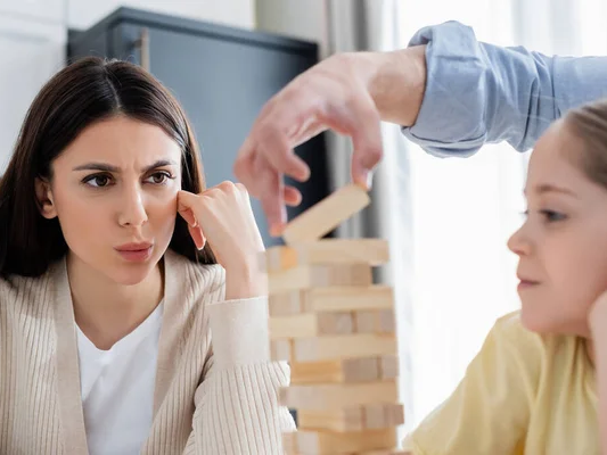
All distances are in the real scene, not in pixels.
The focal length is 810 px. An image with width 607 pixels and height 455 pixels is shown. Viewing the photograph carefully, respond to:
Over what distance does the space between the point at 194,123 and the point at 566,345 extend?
216cm

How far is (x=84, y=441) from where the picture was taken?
1.40 meters

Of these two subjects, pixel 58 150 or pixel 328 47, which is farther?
pixel 328 47

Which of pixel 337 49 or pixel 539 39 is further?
pixel 337 49

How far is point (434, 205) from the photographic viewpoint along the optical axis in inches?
108

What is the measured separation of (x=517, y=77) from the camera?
3.72 ft

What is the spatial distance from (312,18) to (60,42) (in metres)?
1.04

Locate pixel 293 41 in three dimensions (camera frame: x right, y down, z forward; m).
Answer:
(-0.04, -0.73, 3.20)

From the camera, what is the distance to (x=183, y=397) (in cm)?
144

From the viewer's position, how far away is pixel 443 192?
2717mm

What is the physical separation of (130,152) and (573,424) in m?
0.86

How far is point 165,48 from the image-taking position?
2.88 meters

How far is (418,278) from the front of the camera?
9.17ft

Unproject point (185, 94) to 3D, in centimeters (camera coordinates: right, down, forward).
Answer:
(-43, -48, 292)

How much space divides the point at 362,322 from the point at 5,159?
2387 mm

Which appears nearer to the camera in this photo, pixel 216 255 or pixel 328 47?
pixel 216 255

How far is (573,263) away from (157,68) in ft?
7.38

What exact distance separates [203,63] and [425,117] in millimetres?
2017

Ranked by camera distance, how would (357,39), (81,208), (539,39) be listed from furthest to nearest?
(357,39) → (539,39) → (81,208)

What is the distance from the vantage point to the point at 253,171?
768mm

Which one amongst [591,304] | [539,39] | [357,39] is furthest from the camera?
[357,39]

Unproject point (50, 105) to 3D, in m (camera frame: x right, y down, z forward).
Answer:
(-0.46, -0.22, 1.48)

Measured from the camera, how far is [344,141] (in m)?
3.11
